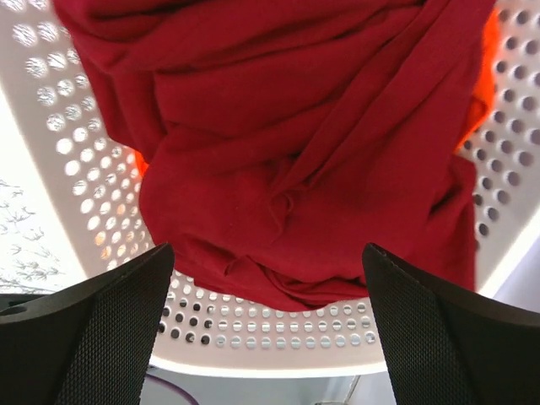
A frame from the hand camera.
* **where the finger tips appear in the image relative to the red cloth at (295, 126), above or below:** below
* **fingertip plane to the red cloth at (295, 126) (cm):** 5
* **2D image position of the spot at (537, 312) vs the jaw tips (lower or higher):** lower
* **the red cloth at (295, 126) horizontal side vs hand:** right
